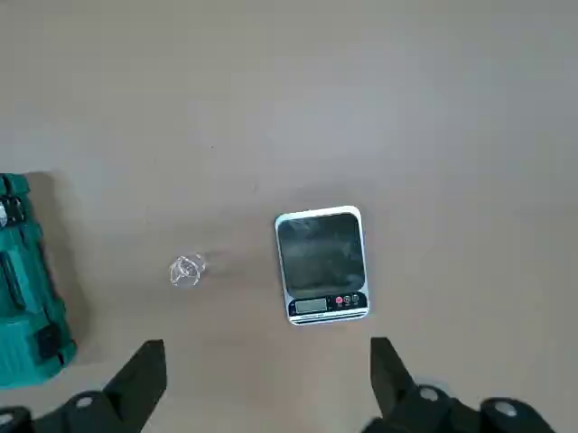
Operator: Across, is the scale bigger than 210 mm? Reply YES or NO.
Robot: NO
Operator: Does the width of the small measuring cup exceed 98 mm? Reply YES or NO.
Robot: NO
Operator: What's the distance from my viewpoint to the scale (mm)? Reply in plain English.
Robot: About 596 mm from the camera.
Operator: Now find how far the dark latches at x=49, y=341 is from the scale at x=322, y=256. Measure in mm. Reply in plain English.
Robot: About 478 mm, straight-line.
